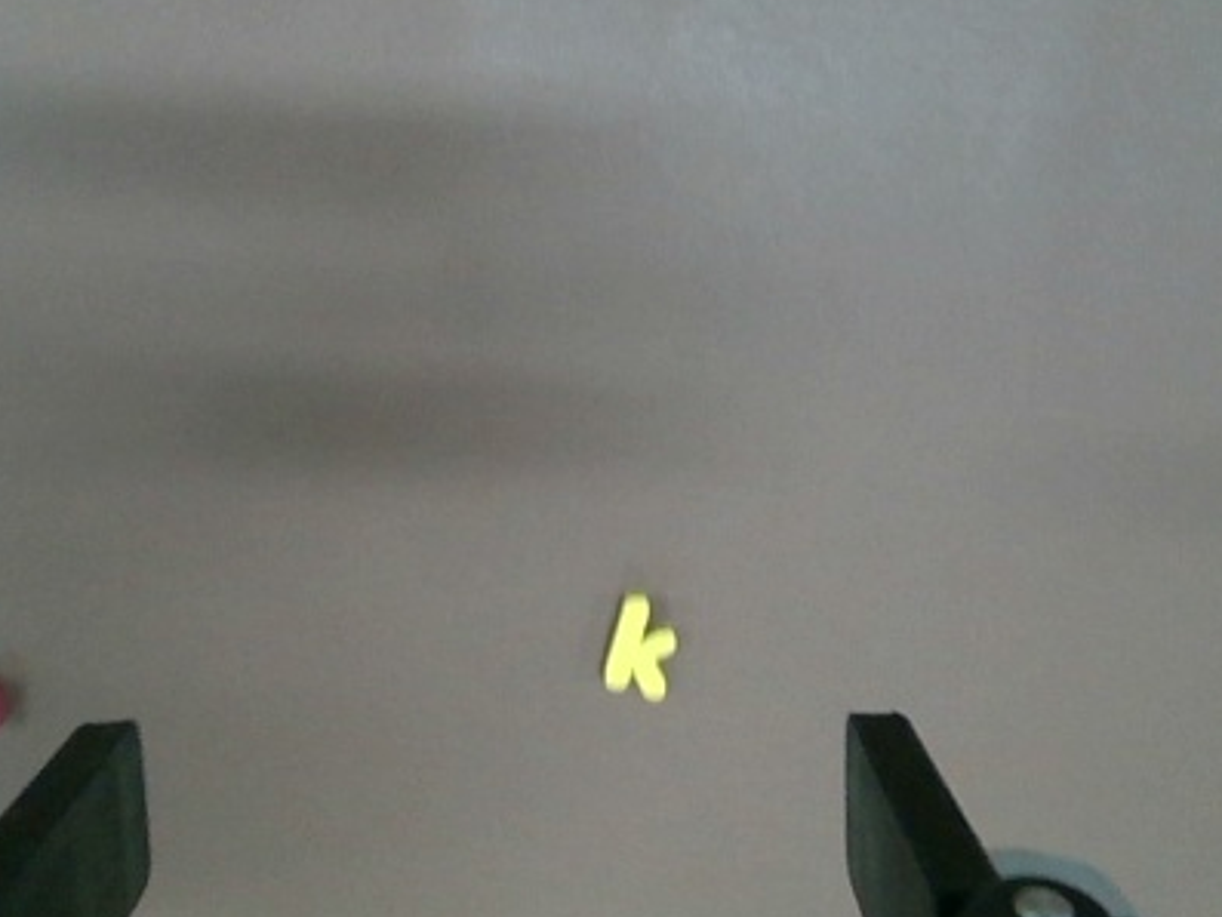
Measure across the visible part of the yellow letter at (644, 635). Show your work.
Physical size ≈ 3.1 cm
Edges: (632, 689), (652, 602)
Apparent size = √((652 − 632)² + (689 − 602)²) = 89 px
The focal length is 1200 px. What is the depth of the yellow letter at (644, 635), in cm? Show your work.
Depth = focal length × physical size ÷ apparent size = 1200 × 3.1 ÷ 89 = 41.8 cm
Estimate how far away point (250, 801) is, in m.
0.419
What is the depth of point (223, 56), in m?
0.376
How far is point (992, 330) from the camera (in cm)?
39.6
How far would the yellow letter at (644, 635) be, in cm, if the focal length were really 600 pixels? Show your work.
Depth = focal length × physical size ÷ apparent size = 600 × 3.1 ÷ 89 = 20.9 cm
